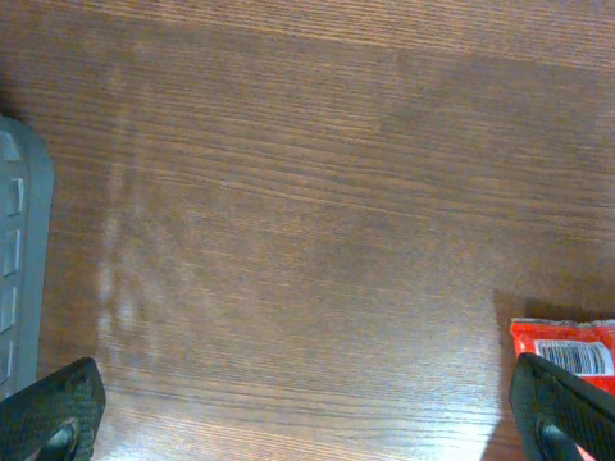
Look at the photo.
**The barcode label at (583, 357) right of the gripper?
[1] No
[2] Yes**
[2]

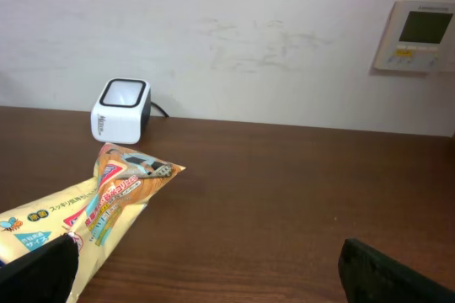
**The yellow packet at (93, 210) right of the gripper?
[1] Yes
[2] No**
[2]

